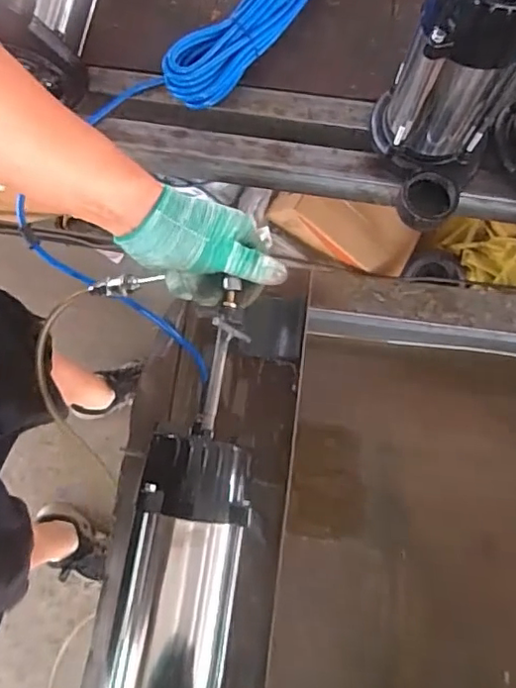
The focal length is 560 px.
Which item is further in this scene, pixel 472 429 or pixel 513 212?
pixel 472 429

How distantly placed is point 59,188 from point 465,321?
393mm

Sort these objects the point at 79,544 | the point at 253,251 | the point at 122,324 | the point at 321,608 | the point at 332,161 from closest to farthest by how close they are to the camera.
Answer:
1. the point at 253,251
2. the point at 332,161
3. the point at 321,608
4. the point at 79,544
5. the point at 122,324

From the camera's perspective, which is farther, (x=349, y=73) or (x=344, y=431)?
(x=344, y=431)

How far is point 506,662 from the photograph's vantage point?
684 mm

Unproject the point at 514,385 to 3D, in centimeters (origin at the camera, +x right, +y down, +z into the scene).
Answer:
(31.4, 4.7, 70.3)

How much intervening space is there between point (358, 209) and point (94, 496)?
0.85 meters

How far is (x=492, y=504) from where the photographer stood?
0.71 metres

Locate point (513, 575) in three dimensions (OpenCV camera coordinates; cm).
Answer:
(29.9, 26.5, 70.1)

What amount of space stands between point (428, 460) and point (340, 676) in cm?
25.3

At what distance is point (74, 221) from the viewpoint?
129.9 centimetres

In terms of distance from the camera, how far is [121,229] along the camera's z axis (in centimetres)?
45.1

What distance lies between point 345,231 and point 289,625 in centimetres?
79.1

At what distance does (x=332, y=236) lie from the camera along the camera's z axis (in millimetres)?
1197

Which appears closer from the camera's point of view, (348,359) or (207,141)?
(207,141)

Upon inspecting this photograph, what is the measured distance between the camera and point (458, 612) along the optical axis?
0.69 m

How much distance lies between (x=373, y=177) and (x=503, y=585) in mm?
497

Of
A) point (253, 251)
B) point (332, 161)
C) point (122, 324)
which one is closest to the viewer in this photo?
point (253, 251)

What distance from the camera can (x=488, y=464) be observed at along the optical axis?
71.5cm

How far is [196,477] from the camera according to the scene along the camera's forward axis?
441 mm

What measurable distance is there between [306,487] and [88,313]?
806 millimetres

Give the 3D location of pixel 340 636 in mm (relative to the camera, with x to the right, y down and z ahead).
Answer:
(90, 315, 665)

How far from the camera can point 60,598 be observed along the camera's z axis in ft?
4.04
